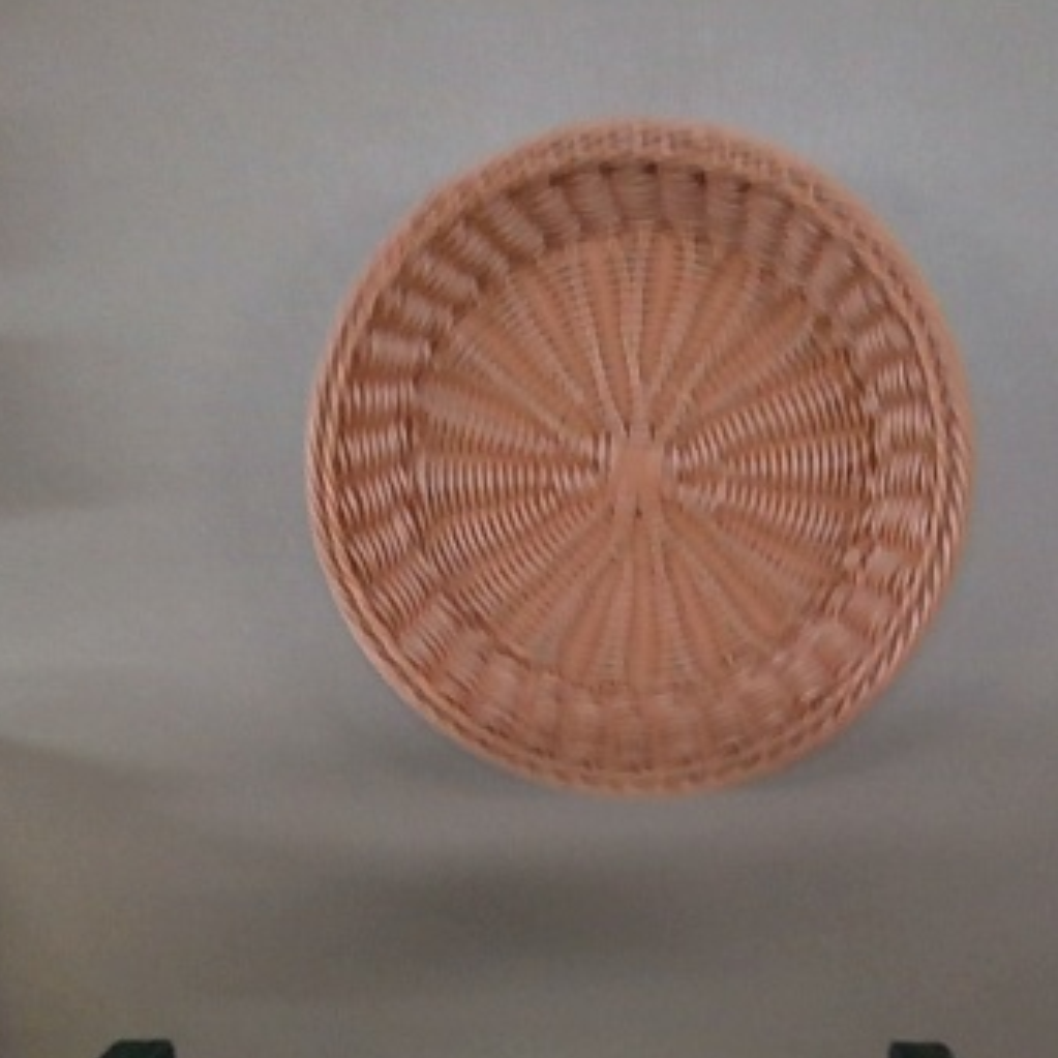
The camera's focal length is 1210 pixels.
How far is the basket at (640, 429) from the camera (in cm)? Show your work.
True span: about 29.3 cm
Opposite edges: (602, 790), (676, 124)
Span in pixels = sqrt((676 - 602)^2 + (790 - 124)^2) = 670 px
Distance from the camera = focal length * true span / span in pixels = 1210 * 29.3 / 670 = 52.9 cm
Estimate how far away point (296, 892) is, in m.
0.631
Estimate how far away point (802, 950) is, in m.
0.629
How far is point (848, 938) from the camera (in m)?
0.627
